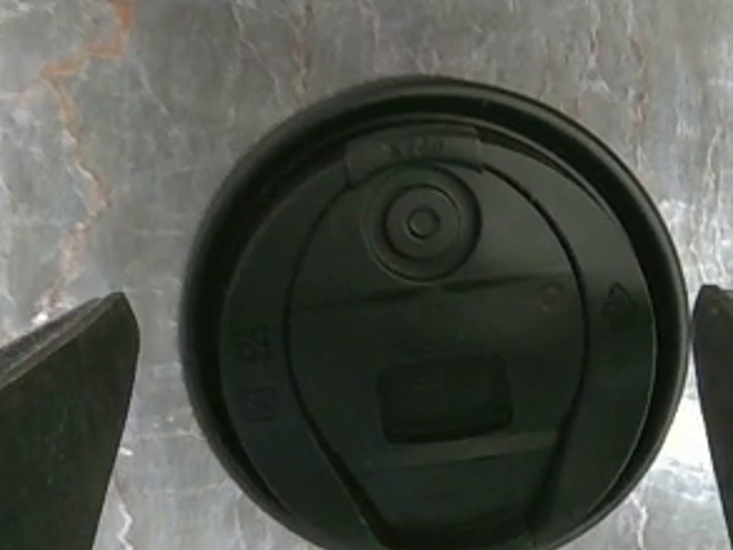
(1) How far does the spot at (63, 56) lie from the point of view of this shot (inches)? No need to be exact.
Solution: 10 inches or so.
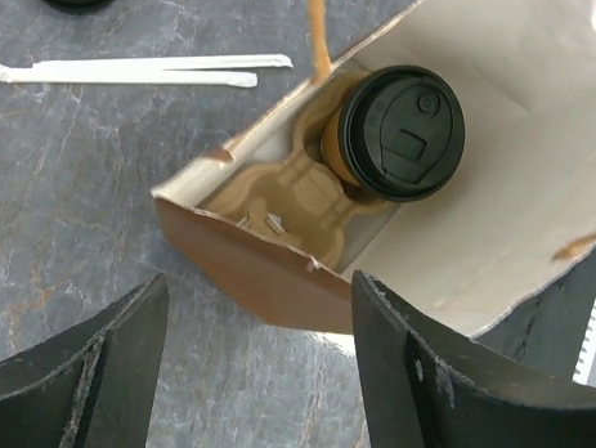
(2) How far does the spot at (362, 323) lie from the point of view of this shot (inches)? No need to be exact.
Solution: 5 inches or so.
